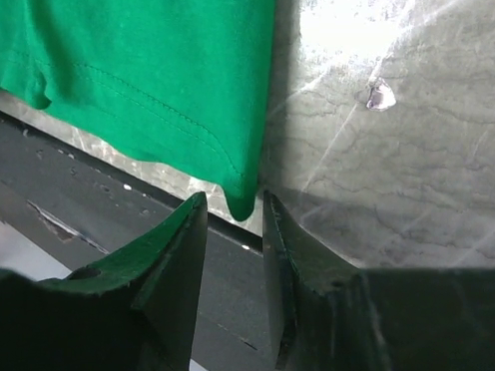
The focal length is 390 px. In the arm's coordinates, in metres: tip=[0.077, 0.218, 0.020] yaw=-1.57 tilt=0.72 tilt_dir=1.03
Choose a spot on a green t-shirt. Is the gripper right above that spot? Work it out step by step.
Green t-shirt: at (127, 26)
Where the gripper would land: (238, 199)
Offset right in the image ≈ -0.057 m
Offset up in the image ≈ 0.057 m
Image right, in the arm's axes = (cos(yaw), sin(yaw)) = (cos(-1.57), sin(-1.57)) = (0.001, -1.000)
Image up, in the arm's axes = (-sin(yaw), cos(yaw)) = (1.000, 0.001)
Move = offset right × image right + offset up × image up = -0.057 × (0.001, -1.000) + 0.057 × (1.000, 0.001) = (0.057, 0.057) m
New position = tip + move = (0.077, 0.218) + (0.057, 0.057) = (0.134, 0.275) m
Length of the move = √(0.057² + 0.057²) = 0.081 m
Lined up (within 0.02 m)? 0.081 ≥ 0.02, so no
